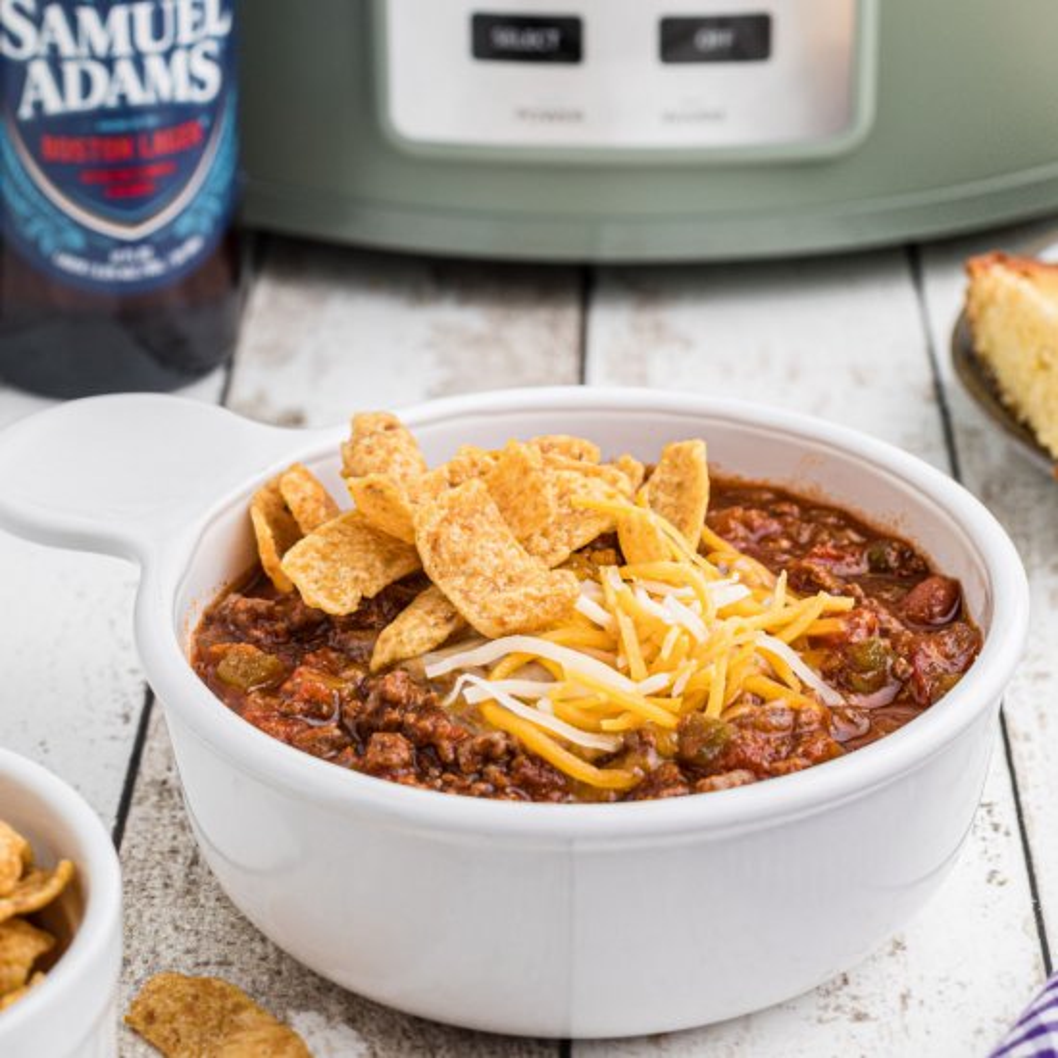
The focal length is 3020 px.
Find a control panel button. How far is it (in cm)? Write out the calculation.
Location: (716, 39)
Edges: (662, 41), (770, 37)
Apparent span = sqrt((770 - 662)^2 + (41 - 37)^2) = 108 px
True span: about 2.8 cm
Depth = focal length * true span / apparent span = 3020 * 2.8 / 108 = 78.3 cm
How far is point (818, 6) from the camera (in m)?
0.769
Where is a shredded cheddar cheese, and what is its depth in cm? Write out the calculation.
Location: (653, 653)
Edges: (472, 703), (849, 599)
Apparent span = sqrt((849 - 472)^2 + (703 - 599)^2) = 391 px
True span: about 7.0 cm
Depth = focal length * true span / apparent span = 3020 * 7.0 / 391 = 54.1 cm
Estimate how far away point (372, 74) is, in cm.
78.6
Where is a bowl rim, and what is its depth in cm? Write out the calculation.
Location: (606, 818)
Edges: (160, 695), (1022, 618)
Apparent span = sqrt((1022 - 160)^2 + (695 - 618)^2) = 865 px
True span: about 14.5 cm
Depth = focal length * true span / apparent span = 3020 * 14.5 / 865 = 50.6 cm
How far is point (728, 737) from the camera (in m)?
0.520
